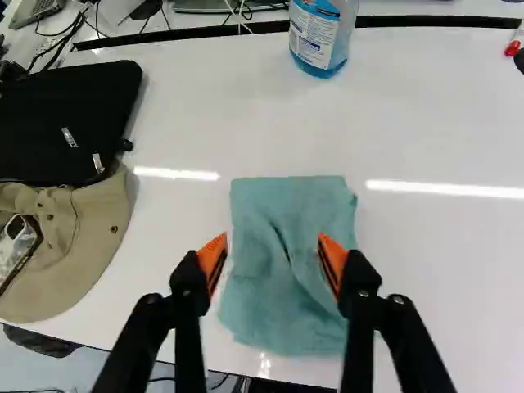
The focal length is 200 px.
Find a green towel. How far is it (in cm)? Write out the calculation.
Pixel: (277, 309)
Endpoints: (280, 354), (297, 177)
Span in the image = sqrt((297 - 280)**2 + (354 - 177)**2) = 178 px
Actual span ~ 22.1 cm
Distance = focal length * actual span / span in the image = 200 * 22.1 / 178 = 24.8 cm
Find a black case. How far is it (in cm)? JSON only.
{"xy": [84, 100], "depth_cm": 34.1}
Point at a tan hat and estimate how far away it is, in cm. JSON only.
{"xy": [84, 220], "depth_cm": 30.4}
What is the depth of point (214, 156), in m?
0.327
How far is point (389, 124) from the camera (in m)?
0.313
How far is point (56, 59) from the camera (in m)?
0.465
